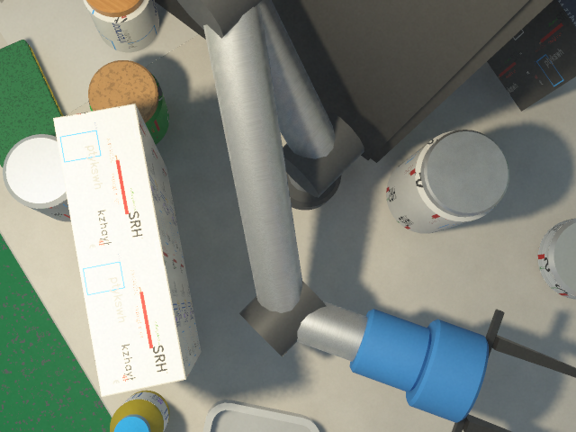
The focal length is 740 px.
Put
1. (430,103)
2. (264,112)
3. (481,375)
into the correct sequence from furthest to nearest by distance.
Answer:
1. (481,375)
2. (430,103)
3. (264,112)

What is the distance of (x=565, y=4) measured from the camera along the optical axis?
0.644 meters

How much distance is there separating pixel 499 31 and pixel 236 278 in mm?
427

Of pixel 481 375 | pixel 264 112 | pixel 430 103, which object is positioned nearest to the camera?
pixel 264 112

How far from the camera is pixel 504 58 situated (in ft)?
2.555

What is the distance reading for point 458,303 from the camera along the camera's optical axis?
0.784m

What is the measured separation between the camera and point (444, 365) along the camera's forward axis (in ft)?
1.986

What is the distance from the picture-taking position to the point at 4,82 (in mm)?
747

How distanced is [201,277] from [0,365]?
780mm

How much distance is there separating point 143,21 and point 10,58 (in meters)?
0.148

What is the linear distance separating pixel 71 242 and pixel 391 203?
33.1 cm

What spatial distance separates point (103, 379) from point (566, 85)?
593 mm

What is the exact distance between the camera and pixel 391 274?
2.566 ft

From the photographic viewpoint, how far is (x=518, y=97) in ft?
2.621

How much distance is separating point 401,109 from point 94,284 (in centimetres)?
27.7

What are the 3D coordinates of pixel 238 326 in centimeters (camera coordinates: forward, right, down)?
(76.4, -5.1, 11.3)

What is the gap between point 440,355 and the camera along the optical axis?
1.992 feet

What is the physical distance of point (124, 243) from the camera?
0.508 metres

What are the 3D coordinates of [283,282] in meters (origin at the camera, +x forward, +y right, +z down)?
(0.606, -0.004, 0.054)

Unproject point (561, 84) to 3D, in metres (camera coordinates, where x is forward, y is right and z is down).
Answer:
(0.713, 0.260, -0.126)

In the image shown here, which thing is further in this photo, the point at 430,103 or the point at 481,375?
the point at 481,375

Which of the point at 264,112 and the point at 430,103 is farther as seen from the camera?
the point at 430,103
